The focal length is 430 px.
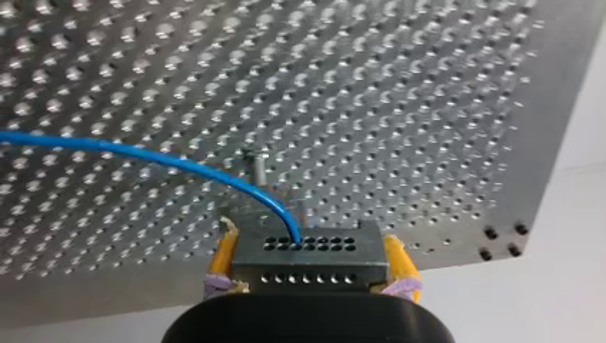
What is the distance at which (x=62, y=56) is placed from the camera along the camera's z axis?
0.260 m

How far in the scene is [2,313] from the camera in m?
0.389

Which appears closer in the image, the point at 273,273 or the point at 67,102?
the point at 273,273

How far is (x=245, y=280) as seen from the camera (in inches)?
4.48

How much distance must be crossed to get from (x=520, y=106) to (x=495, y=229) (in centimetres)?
13.1

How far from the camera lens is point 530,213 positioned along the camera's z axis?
0.401 meters

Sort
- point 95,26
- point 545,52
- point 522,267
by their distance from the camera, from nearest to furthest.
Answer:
point 95,26, point 545,52, point 522,267

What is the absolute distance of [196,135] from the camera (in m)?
0.304

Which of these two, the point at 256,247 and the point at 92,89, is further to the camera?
the point at 92,89

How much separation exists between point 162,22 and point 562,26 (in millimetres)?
262

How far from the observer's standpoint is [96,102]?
11.02 inches

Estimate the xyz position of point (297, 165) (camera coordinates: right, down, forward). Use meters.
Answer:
(-0.005, -0.014, 0.335)

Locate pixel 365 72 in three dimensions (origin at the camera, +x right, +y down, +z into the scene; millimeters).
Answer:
(41, -76, 295)

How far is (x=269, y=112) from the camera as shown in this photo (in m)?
0.302

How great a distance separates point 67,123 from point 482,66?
28.5cm

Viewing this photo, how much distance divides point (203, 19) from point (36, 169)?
0.162 m

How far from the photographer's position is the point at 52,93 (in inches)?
10.71

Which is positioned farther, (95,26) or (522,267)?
(522,267)

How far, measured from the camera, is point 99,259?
1.199 ft

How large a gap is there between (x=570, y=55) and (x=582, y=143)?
0.491 metres

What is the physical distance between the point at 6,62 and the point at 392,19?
237mm

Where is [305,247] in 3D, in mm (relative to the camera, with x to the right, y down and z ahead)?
(0, 18, 118)

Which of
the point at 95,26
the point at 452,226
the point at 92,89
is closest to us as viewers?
the point at 95,26
